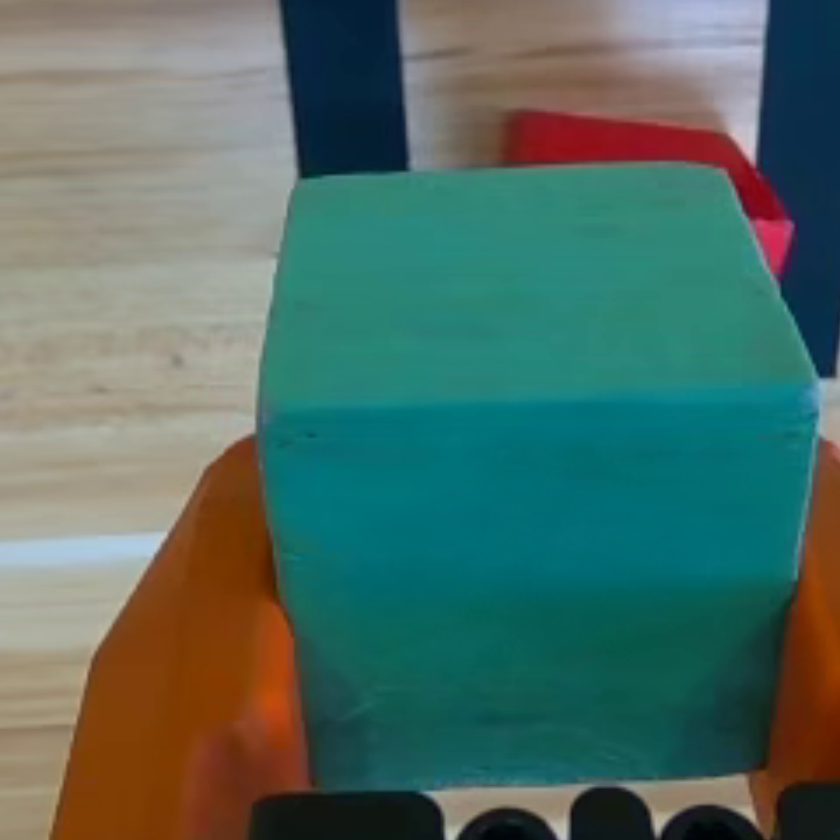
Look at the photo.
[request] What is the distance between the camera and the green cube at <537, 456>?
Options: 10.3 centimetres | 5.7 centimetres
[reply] 10.3 centimetres
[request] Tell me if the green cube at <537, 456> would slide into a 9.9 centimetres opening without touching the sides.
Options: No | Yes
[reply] Yes
